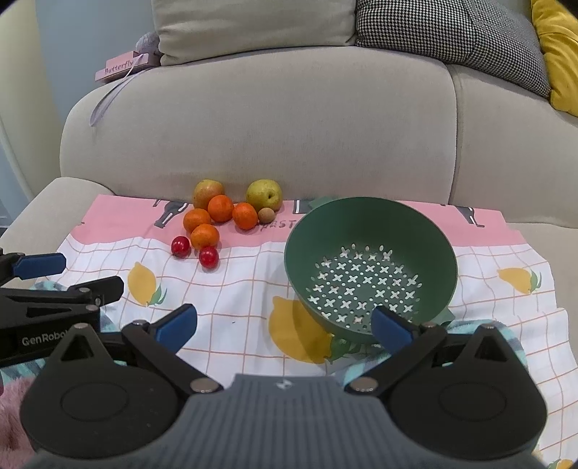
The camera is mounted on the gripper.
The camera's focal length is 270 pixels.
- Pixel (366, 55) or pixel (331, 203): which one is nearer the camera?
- Pixel (331, 203)
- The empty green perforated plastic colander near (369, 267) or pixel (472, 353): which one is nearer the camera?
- Pixel (472, 353)
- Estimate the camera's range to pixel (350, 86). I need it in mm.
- About 397 millimeters
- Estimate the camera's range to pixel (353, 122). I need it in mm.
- About 418 millimeters
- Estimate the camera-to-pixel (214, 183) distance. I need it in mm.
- About 470 millimeters
